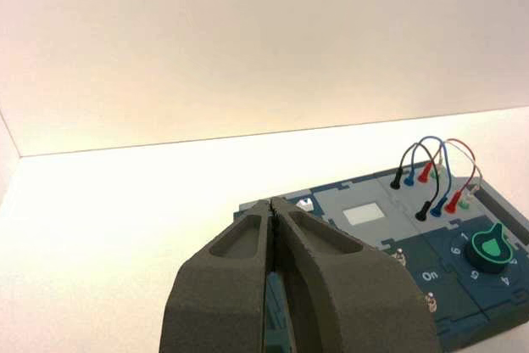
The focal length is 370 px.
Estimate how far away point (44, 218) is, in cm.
55.7
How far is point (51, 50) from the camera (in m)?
0.537
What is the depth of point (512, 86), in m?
0.752
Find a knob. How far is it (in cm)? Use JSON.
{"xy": [490, 251], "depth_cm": 39.9}
